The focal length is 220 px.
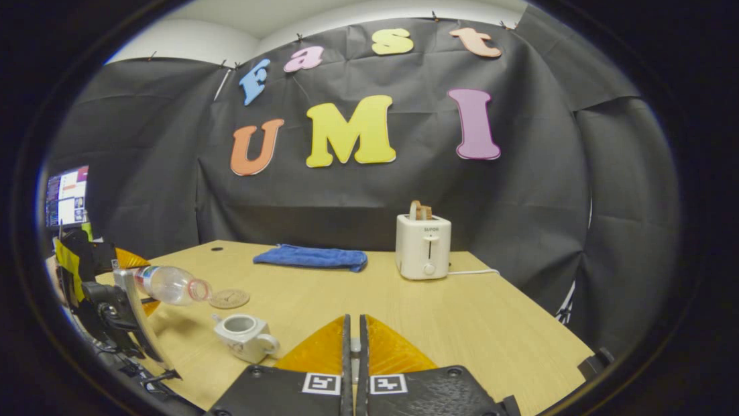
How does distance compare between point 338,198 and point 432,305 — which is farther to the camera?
point 338,198

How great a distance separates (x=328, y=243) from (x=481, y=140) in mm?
685

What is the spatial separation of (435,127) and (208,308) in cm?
83.9

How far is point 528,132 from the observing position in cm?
54.3

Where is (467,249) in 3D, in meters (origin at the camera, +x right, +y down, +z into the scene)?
(0.348, 0.161, 0.682)

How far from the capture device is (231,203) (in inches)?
34.85

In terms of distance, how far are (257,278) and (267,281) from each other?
41 mm

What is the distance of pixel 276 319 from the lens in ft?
0.964

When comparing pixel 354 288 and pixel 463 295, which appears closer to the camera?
pixel 463 295

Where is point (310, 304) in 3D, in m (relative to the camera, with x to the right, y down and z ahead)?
(-0.112, 0.211, 0.361)

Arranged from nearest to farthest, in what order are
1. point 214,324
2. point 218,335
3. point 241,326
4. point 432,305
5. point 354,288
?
point 218,335 < point 241,326 < point 214,324 < point 432,305 < point 354,288

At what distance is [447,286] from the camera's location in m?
0.440

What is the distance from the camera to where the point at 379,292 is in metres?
0.431

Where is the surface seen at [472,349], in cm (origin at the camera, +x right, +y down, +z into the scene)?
(14.6, 21.3, 20.4)

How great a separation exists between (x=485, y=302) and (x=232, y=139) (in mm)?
1284

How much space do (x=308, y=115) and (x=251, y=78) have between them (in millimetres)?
666

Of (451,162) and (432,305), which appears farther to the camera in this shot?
(451,162)

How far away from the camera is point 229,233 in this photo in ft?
2.993

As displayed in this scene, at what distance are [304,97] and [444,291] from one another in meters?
0.995

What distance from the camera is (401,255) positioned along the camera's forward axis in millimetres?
535

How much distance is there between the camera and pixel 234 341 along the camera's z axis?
157 mm

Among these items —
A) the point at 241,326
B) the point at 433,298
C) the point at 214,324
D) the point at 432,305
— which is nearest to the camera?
the point at 241,326

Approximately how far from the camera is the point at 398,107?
0.699 metres
